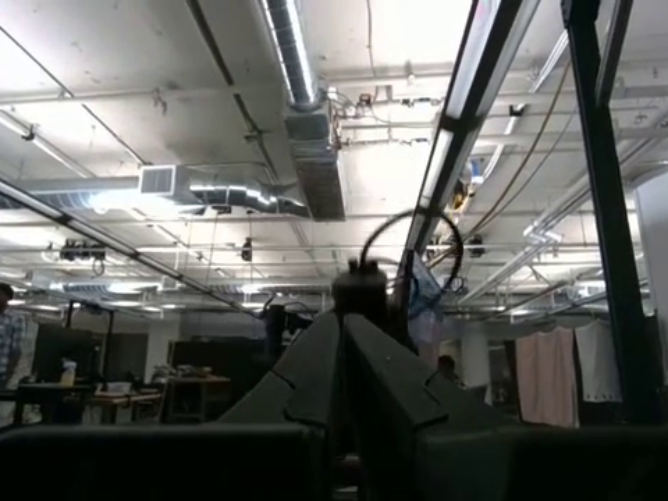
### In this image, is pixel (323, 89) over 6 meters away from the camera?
No.

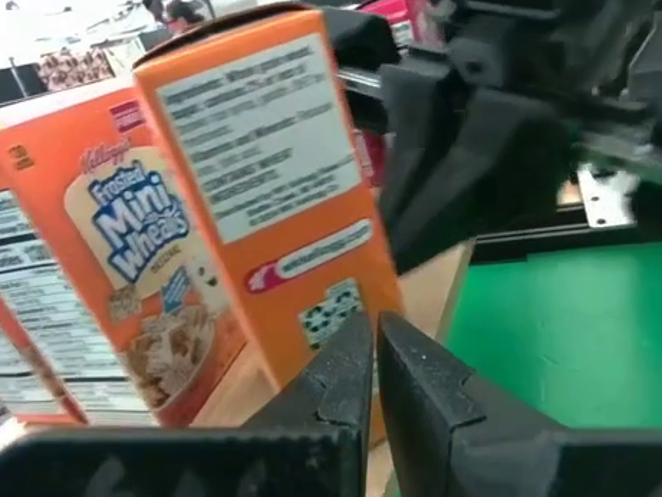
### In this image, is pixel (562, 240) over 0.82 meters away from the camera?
No.

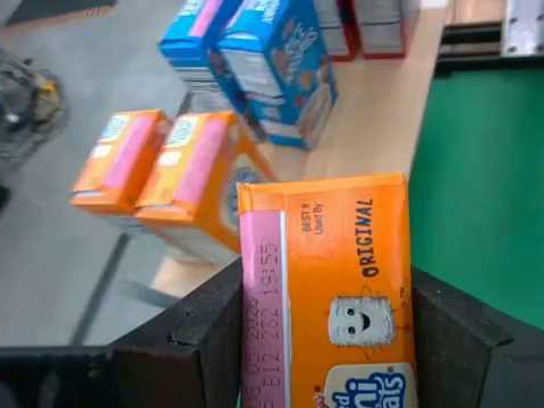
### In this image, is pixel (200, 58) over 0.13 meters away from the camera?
Yes.

